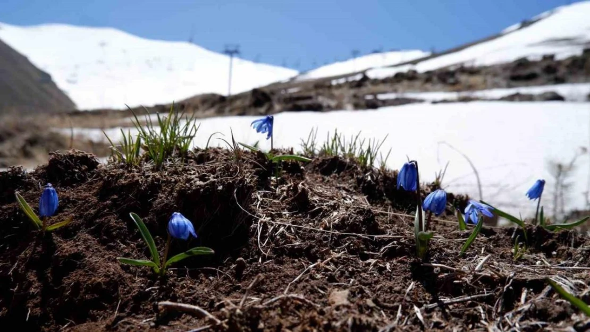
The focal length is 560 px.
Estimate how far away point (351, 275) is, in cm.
51.0
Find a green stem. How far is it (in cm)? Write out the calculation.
Position in the image: (419, 197)
Edge pixels: (415, 160), (422, 231)
Span in the image = √((422 − 415)² + (231 − 160)²) = 71 px
Actual span ≈ 6.7 cm
Distance from the camera = focal length × actual span / span in the image = 560 × 6.7 / 71 = 52.8 cm
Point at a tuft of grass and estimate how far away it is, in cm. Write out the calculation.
Position in the image: (166, 135)
Edge pixels: (141, 139), (200, 126)
Span in the image = √((200 − 141)² + (139 − 126)²) = 60 px
Actual span ≈ 7.0 cm
Distance from the camera = focal length × actual span / span in the image = 560 × 7.0 / 60 = 65.3 cm
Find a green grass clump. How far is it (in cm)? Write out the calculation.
Position in the image: (346, 148)
Edge pixels: (301, 141), (389, 154)
Span in the image = √((389 − 301)² + (154 − 141)²) = 89 px
Actual span ≈ 12.1 cm
Distance from the camera = focal length × actual span / span in the image = 560 × 12.1 / 89 = 76.1 cm
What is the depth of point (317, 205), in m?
0.598
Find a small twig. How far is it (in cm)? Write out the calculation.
Position in the image: (456, 300)
Edge pixels: (422, 307), (492, 293)
Span in the image = √((492 − 422)² + (307 − 293)²) = 71 px
Actual span ≈ 6.2 cm
Distance from the camera = focal length × actual span / span in the image = 560 × 6.2 / 71 = 48.9 cm
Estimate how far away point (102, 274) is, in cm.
51.5
